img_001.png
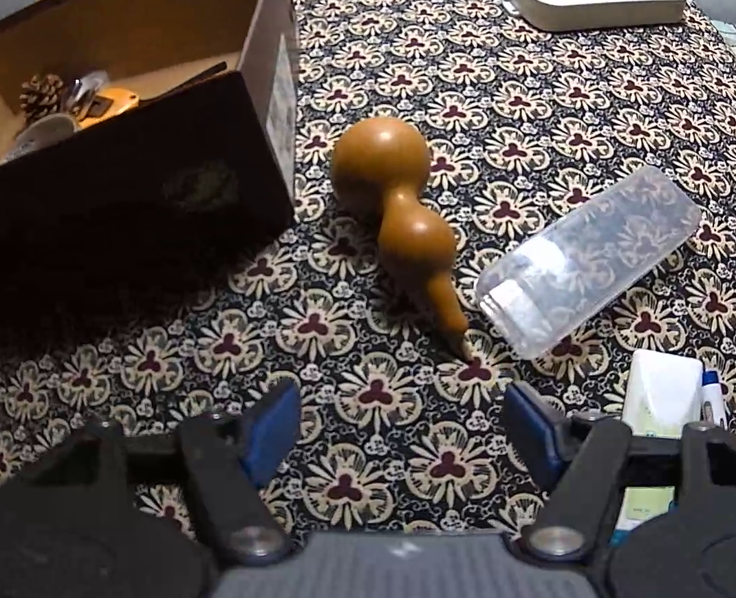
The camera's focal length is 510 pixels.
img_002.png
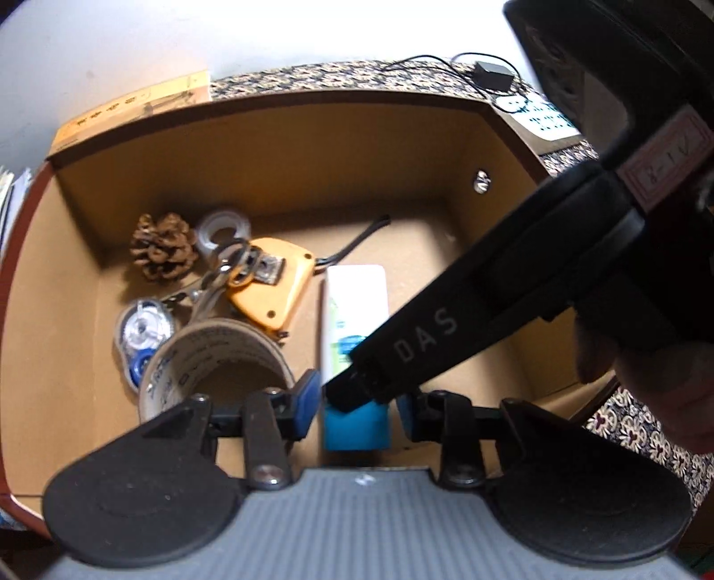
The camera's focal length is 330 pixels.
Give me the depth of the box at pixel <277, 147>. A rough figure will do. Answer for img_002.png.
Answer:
20 centimeters
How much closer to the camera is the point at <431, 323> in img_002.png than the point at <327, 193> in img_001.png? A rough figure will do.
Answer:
24 centimeters
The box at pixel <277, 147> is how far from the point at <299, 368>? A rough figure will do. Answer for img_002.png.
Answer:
14 centimeters
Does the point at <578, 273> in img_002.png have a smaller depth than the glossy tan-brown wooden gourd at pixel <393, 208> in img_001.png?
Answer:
yes
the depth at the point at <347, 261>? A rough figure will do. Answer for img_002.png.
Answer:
24 centimeters
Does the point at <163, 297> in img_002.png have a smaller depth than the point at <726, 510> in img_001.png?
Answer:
no
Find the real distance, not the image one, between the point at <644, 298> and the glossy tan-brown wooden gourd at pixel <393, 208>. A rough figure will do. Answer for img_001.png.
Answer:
15 centimeters
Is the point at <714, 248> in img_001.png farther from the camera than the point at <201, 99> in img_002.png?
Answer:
no
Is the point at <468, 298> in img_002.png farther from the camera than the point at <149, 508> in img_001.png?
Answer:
no
